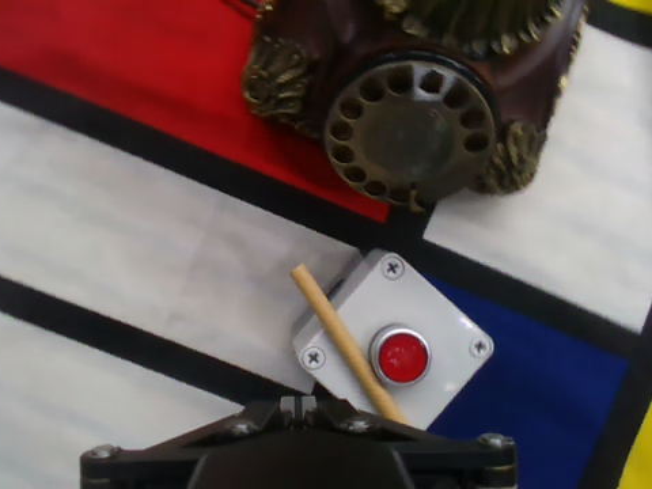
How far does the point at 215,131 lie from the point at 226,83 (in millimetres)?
30

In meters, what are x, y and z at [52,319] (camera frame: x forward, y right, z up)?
(0.368, -0.165, -0.045)

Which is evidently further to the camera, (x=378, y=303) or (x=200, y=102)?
(x=200, y=102)

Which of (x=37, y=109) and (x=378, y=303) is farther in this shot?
(x=37, y=109)

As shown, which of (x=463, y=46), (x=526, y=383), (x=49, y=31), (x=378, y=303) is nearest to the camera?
(x=463, y=46)

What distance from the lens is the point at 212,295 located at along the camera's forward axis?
37.8 centimetres

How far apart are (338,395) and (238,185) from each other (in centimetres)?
14.5

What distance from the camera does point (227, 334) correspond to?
1.249 ft

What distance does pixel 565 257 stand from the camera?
0.40 meters

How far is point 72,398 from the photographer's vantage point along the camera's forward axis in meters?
0.37

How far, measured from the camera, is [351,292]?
310 mm

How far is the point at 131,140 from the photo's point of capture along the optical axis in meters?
0.37

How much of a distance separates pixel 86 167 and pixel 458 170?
0.22 m

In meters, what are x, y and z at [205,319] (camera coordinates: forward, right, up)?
(0.379, -0.075, -0.047)

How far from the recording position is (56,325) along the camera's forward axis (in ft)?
1.21

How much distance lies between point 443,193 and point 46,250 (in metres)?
0.23

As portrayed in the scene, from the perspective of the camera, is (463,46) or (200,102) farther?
(200,102)

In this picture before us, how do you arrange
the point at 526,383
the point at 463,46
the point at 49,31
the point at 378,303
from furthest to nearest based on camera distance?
1. the point at 526,383
2. the point at 49,31
3. the point at 378,303
4. the point at 463,46

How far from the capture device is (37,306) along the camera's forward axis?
1.202ft

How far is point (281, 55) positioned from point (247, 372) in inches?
7.54

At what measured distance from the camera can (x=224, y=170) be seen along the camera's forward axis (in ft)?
1.24

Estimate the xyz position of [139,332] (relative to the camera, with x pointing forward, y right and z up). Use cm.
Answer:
(37.4, -11.4, -5.4)

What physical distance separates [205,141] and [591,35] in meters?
0.26
